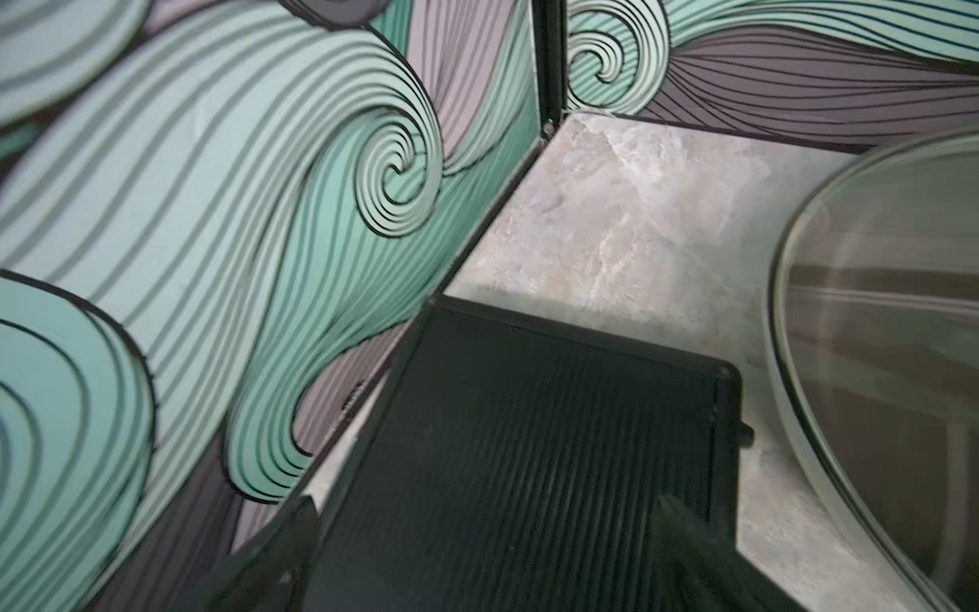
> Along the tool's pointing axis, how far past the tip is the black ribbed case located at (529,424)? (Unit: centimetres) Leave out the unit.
9.9
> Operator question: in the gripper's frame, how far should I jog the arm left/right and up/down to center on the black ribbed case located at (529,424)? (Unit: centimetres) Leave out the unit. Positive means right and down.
(2.9, 6.7)
